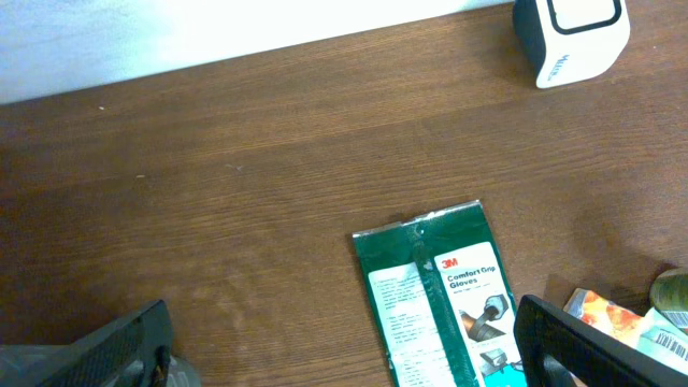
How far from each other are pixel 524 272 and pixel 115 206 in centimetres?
47.6

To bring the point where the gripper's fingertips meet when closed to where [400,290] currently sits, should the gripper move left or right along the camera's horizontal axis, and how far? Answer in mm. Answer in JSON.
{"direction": "right", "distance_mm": 57}

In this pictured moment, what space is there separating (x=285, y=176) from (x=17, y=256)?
0.338m

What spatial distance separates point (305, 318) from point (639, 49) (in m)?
0.512

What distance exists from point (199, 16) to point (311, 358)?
0.412 metres

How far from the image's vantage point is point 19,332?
38.6 cm

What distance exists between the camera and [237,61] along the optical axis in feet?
1.573

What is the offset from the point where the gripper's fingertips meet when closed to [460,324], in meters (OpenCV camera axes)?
(0.111, 0.089, 0.235)

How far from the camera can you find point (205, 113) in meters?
0.458

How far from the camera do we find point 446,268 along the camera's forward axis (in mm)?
351

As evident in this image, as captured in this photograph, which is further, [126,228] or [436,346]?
[126,228]

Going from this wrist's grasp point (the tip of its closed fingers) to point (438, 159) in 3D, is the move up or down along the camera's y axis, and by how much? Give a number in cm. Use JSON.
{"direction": "up", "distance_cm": 7.4}

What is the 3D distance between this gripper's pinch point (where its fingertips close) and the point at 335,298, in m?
0.281

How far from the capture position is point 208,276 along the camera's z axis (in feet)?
1.269

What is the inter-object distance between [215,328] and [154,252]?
118mm

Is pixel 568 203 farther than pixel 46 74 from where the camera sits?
No

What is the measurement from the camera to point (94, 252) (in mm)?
410

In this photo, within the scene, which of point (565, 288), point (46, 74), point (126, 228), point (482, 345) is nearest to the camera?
point (482, 345)

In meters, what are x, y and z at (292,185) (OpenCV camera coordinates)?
(-0.061, -0.011, 0.413)

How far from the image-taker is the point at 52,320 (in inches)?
15.25

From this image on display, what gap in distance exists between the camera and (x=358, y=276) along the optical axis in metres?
0.371

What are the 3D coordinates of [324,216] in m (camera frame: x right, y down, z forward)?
(-0.023, 0.025, 0.397)

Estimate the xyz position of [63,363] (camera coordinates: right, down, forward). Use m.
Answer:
(-0.050, 0.030, 0.062)

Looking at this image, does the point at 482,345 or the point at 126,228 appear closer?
the point at 482,345

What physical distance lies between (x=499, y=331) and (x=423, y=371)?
0.264 feet

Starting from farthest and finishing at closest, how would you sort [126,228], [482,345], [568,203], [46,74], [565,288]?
[46,74], [126,228], [568,203], [565,288], [482,345]

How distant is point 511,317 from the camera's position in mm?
329
